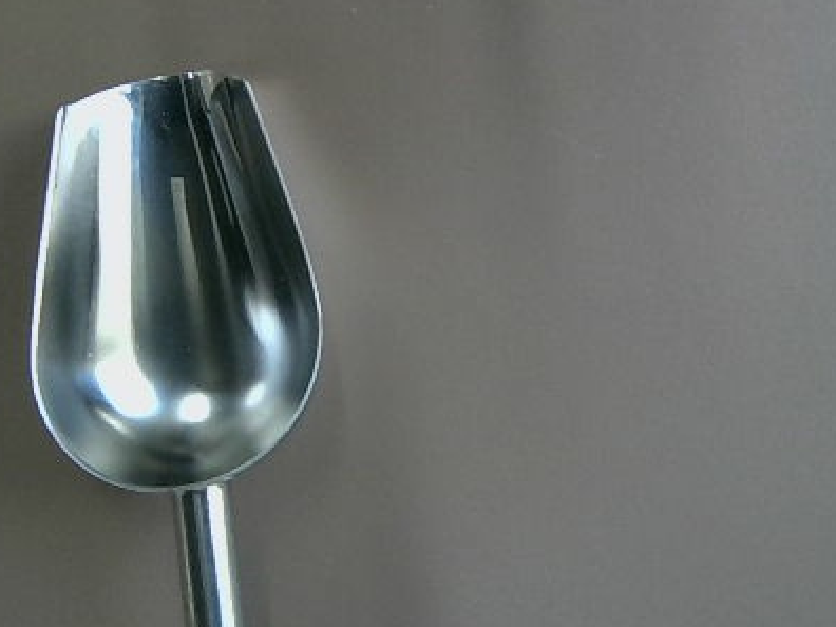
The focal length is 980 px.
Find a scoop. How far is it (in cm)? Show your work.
Pixel: (178, 313)
Opposite edges: (39, 403), (305, 403)
Size in the image = 305 - 39 = 266 px
Physical size ~ 8.6 cm
Depth = focal length * physical size / size in the image = 980 * 8.6 / 266 = 31.7 cm
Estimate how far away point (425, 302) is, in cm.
35.2
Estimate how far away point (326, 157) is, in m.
0.35
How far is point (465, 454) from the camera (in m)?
0.35
